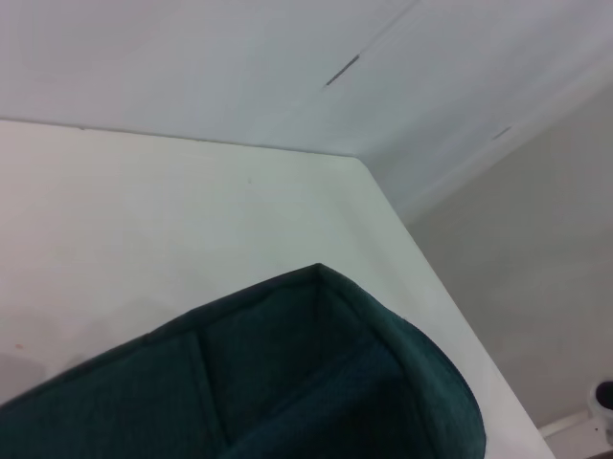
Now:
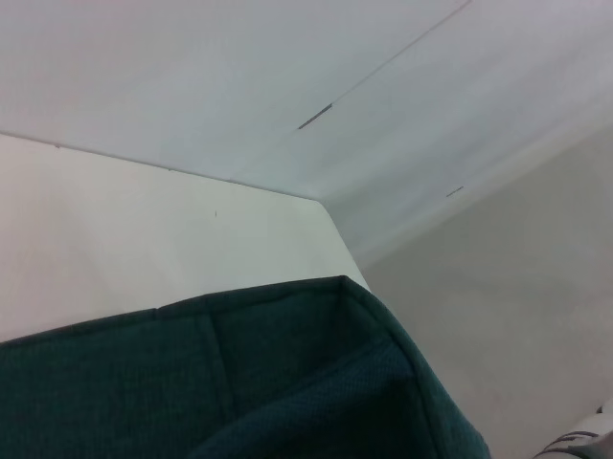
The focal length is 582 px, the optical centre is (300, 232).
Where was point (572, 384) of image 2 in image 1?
out of view
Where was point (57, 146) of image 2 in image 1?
[80, 128]
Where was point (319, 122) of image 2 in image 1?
[347, 76]
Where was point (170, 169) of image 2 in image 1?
[197, 140]
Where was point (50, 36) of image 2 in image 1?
[52, 15]
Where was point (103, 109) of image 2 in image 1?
[120, 85]
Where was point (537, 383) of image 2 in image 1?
[602, 325]
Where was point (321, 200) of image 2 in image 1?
[359, 156]
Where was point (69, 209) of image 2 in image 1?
[97, 191]
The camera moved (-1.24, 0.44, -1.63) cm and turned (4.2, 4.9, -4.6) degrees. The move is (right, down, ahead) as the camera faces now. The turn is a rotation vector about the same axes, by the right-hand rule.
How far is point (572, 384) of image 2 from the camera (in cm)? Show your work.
Same point in image 1: out of view, so can't triangulate
Estimated depth ≈ 138.6 cm
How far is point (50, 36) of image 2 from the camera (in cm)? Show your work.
Same point in image 1: (52, 15)
Lens distortion: small
With the camera's turn undone = (52, 15) rotated by (-4.2, -4.9, 4.6) degrees = (15, 34)
Shift in x = 15 - 50 = -35 px
Pixels from centre = 15 - 300 = -285 px
Depth = (focal length * move right - pixels from centre * move ahead) / shift = (582 * (-1.24) - (-285) * (-1.63)) / (-35) = (-721.68 - 464.55) / (-35) = -1186.23 / (-35) = 33.9 cm
